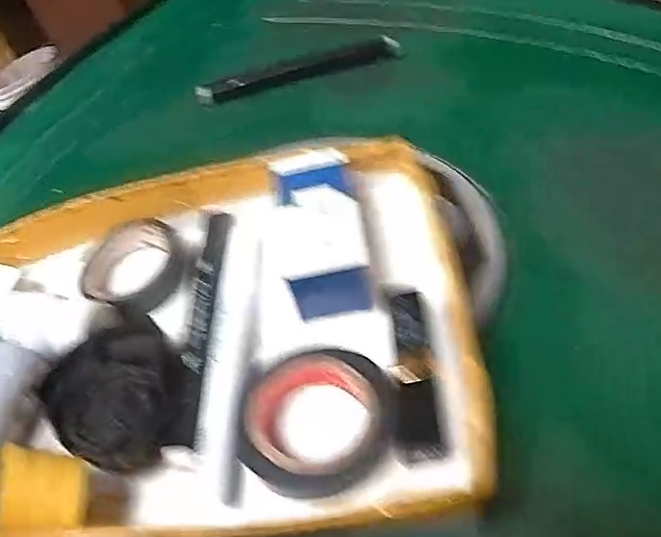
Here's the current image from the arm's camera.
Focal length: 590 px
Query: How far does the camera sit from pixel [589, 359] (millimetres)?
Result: 228 millimetres
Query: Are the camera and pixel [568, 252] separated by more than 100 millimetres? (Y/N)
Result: Y
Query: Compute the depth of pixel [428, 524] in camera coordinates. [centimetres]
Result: 19.4 centimetres
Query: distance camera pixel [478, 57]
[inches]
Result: 16.0 inches
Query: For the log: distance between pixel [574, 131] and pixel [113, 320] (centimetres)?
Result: 28.1 centimetres
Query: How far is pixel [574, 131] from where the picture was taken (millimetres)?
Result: 332 millimetres
